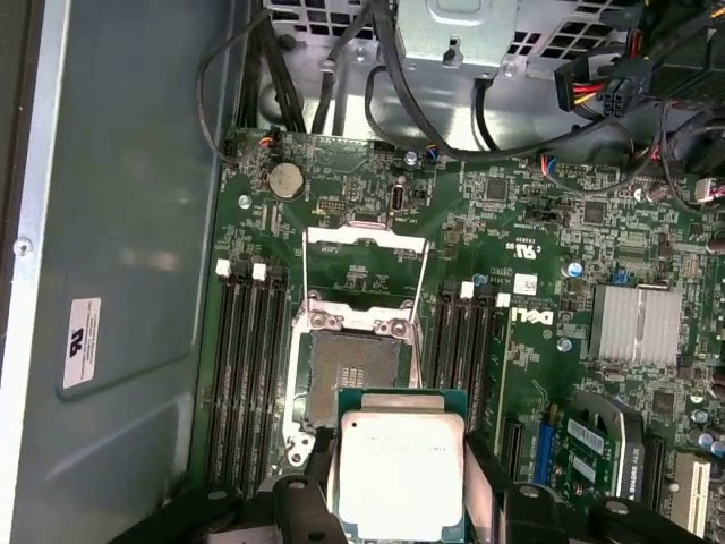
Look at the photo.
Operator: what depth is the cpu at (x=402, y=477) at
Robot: 14.8 centimeters
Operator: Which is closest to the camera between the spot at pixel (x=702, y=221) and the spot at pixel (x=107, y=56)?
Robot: The spot at pixel (x=107, y=56)
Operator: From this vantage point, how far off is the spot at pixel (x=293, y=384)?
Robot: 26.3 centimeters
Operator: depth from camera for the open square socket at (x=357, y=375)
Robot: 26.2 centimeters
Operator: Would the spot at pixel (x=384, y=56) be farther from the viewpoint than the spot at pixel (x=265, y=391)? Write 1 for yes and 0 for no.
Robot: 0
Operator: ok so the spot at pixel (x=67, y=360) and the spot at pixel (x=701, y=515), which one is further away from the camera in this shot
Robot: The spot at pixel (x=701, y=515)
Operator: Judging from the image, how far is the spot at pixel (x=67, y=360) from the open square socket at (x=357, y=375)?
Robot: 15.2 centimeters
